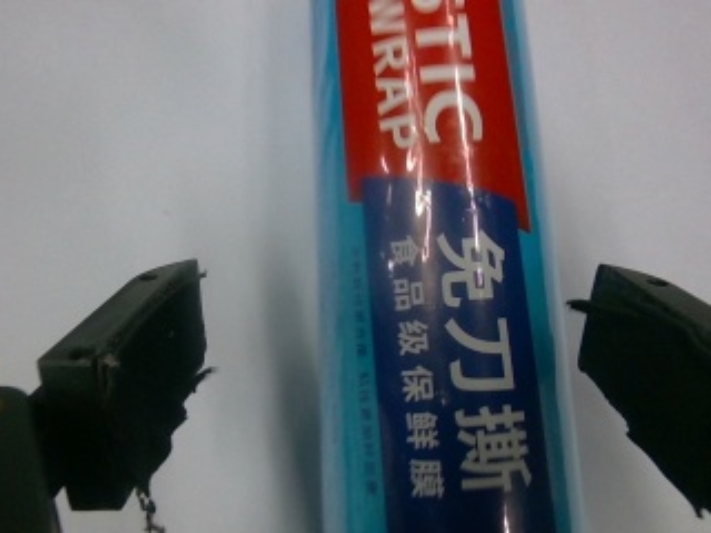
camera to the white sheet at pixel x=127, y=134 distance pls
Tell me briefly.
The range from the camera to the white sheet at pixel x=127, y=134 is 15.6 cm.
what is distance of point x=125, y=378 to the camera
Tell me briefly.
The estimated depth of point x=125, y=378 from the camera is 6.8 cm.
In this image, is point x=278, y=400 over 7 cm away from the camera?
Yes
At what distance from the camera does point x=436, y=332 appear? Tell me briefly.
The camera is separated from point x=436, y=332 by 9.8 cm.
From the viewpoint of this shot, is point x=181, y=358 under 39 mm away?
No
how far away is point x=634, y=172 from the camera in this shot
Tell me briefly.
From the lens, point x=634, y=172 is about 17.9 cm away.
